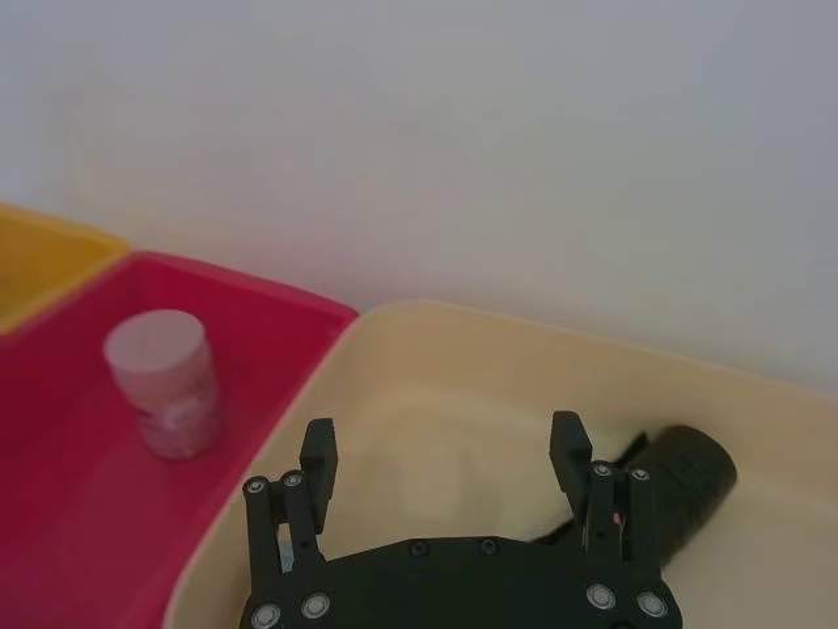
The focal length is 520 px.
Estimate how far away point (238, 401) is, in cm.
34.3
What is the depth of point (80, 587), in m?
0.257
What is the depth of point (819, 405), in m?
0.282
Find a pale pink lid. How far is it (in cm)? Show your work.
Location: (155, 350)
Edges: (144, 312), (170, 389)
Apparent size = √((170 − 144)² + (389 − 312)²) = 81 px
Real size ≈ 4.4 cm
Distance = focal length × real size / apparent size = 520 × 4.4 / 81 = 28.2 cm
